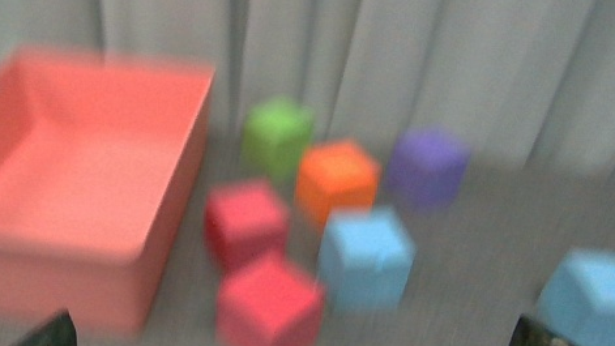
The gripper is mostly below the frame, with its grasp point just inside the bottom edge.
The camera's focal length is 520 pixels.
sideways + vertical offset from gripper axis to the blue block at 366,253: right by 9.5 centimetres, down by 15.8 centimetres
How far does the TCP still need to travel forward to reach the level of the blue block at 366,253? about 28.4 centimetres
